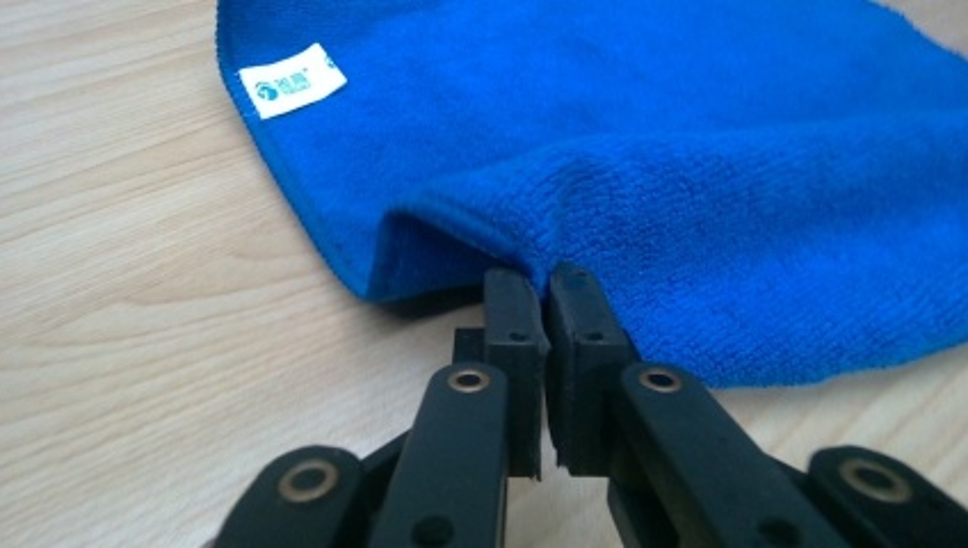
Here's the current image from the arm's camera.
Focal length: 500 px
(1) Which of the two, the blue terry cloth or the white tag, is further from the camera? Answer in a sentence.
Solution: My answer is the white tag.
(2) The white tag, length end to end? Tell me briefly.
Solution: Probably 3.4 centimeters.
